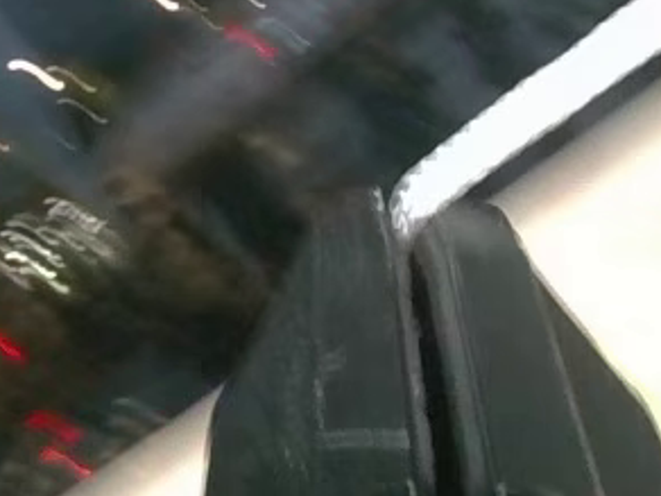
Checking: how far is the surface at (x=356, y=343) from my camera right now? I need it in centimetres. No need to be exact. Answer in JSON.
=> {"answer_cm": 7}
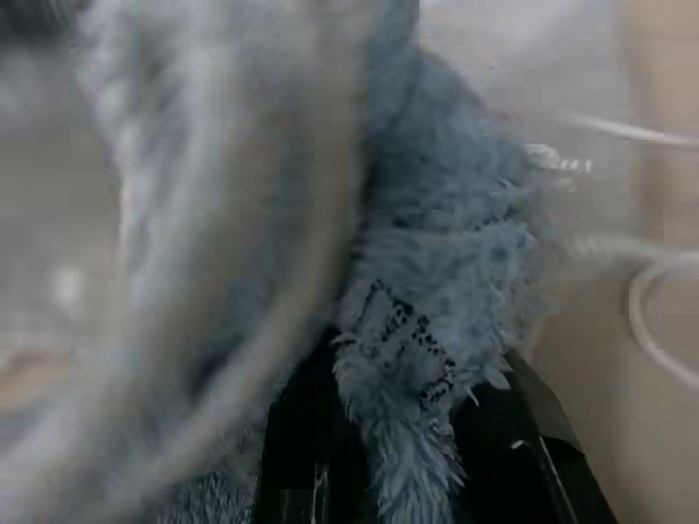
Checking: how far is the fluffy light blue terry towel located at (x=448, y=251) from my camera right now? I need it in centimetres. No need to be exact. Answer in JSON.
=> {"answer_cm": 7}
